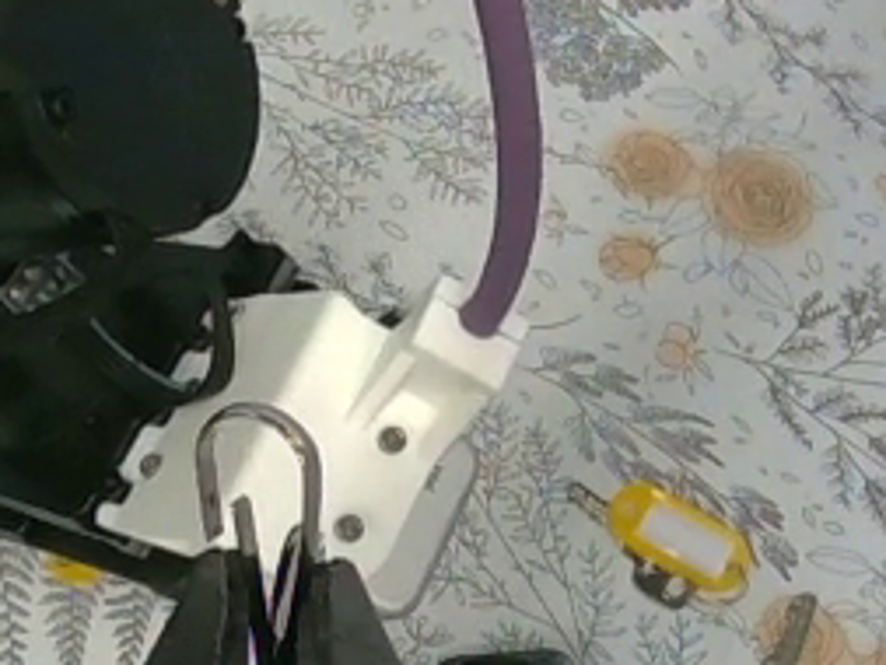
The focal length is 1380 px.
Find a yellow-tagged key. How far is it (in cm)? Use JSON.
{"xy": [684, 551], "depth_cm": 44.5}
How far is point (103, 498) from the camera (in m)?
0.303
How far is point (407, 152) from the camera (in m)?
0.498
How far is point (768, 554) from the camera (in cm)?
45.1
